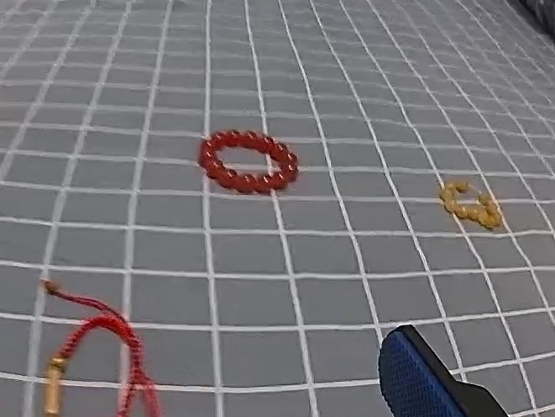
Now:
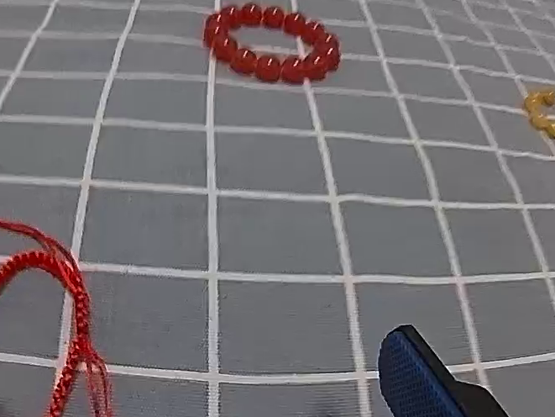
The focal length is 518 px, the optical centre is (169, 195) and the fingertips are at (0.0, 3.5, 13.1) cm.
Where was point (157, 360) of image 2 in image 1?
[186, 380]
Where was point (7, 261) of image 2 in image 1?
[82, 323]
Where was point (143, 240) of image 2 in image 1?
[170, 307]
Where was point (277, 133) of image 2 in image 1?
[253, 233]
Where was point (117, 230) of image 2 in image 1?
[153, 302]
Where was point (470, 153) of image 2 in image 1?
[392, 238]
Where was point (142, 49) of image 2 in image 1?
[155, 169]
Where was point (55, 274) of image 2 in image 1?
[115, 330]
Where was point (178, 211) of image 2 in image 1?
[191, 288]
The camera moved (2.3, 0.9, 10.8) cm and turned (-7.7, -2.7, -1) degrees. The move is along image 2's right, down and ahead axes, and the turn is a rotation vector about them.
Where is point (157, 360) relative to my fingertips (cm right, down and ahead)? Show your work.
Same point in image 1: (186, 380)
Lens distortion: too large to triangulate
Estimated depth ≈ 16.4 cm
Right of the camera ≈ -0.4 cm
Down from the camera ≈ 5.4 cm
From the fingertips = (right, down, depth) − fingertips = (-0.4, 5.4, 16.4) − (0.0, 3.5, 13.1) = (-0.4, 1.9, 3.3) cm
Is that point where the fingertips would close? no
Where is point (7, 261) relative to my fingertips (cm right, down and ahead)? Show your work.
Same point in image 1: (82, 323)
Lens distortion: small
With the camera's turn undone = (82, 323) rotated by (7.7, 2.7, 1) degrees = (107, 249)
Parallax in x = 107 − 7 = 100 px
Pixels from centre = 107 − 169 = -62 px
Depth = (focal length × move right − pixels from centre × move ahead) / parallax = (518 × 2.3 − (-62) × 10.8) / 100 = (1191.4 − (-669.6)) / 100 = 1861 / 100 = 18.6 cm
Right of the camera ≈ -6.1 cm
Down from the camera ≈ 2.4 cm
From the fingertips = (right, down, depth) − fingertips = (-6.1, 2.4, 18.6) − (0.0, 3.5, 13.1) = (-6.1, -1.1, 5.5) cm
Is that point where the fingertips would close? no
